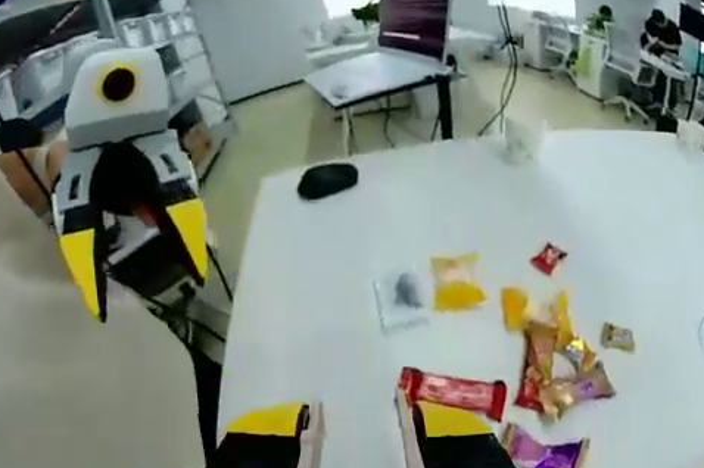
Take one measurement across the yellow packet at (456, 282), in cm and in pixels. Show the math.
Actual size ≈ 4.3 cm
Edges: (434, 284), (475, 281)
Size in the image = √((475 − 434)² + (284 − 281)²) = 41 px
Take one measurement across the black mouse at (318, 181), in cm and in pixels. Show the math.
Actual size ≈ 9.6 cm
Edges: (298, 187), (356, 172)
Size in the image = √((356 − 298)² + (187 − 172)²) = 60 px
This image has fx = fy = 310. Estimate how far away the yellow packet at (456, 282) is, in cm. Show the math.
Depth = focal length × actual size ÷ size in the image = 310 × 4.3 ÷ 41 = 32.5 cm
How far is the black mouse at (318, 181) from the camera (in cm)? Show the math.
Depth = focal length × actual size ÷ size in the image = 310 × 9.6 ÷ 60 = 49.6 cm
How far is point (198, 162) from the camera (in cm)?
222.2
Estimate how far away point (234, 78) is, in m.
3.726
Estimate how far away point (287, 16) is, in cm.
315.6
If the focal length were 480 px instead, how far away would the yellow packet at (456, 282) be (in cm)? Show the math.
Depth = focal length × actual size ÷ size in the image = 480 × 4.3 ÷ 41 = 50.3 cm
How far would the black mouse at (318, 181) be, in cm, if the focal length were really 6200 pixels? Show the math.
Depth = focal length × actual size ÷ size in the image = 6200 × 9.6 ÷ 60 = 992.0 cm
